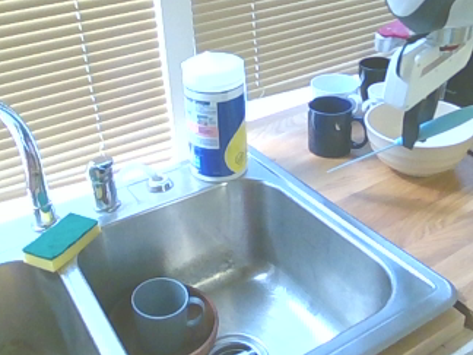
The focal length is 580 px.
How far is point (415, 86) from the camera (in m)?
0.739
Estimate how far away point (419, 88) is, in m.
0.752
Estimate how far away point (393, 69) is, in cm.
71.9
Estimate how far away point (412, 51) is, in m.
0.722
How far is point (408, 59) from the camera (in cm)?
71.5
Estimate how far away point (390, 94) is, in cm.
73.7
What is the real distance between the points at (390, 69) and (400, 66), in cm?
1.5
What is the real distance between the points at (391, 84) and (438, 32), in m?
0.087
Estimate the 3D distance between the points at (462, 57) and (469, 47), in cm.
2.1
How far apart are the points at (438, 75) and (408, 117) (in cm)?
7.5
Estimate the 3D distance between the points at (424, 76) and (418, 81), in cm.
1.5
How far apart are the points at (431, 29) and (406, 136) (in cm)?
26.1
